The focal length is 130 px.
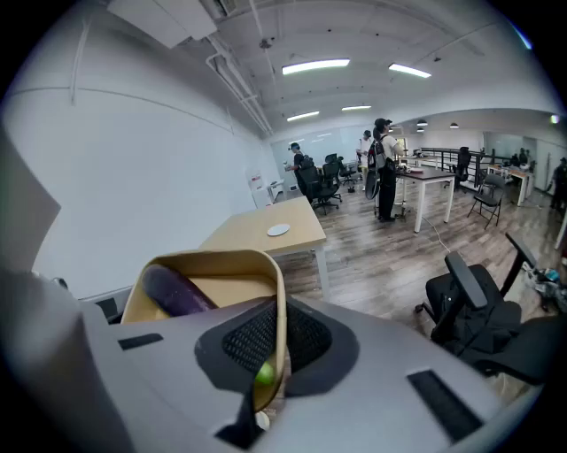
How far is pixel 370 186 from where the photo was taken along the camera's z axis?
1.71 m

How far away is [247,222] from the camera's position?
3.949 ft

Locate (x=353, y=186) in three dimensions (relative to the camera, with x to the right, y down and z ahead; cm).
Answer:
(203.8, -123.3, 355.3)

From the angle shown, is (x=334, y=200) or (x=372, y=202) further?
(x=334, y=200)

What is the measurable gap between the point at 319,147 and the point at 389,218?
381.6 centimetres

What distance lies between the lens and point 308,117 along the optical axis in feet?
12.63

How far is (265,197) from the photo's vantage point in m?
2.59

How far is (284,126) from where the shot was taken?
4.15m

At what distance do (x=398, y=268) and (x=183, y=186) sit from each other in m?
2.10

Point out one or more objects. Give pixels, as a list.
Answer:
- basket [209, 263]
- eggplant [173, 291]

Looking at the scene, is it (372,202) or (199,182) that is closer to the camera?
(199,182)

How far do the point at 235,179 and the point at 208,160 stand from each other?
0.62 metres

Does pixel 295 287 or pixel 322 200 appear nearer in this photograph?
pixel 295 287

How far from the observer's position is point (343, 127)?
3.83 meters

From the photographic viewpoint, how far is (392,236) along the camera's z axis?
1445 mm

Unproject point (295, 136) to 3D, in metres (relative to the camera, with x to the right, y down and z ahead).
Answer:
(0.441, -3.324, 4.273)

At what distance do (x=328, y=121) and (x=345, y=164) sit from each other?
1650mm

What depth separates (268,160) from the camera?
4.77m
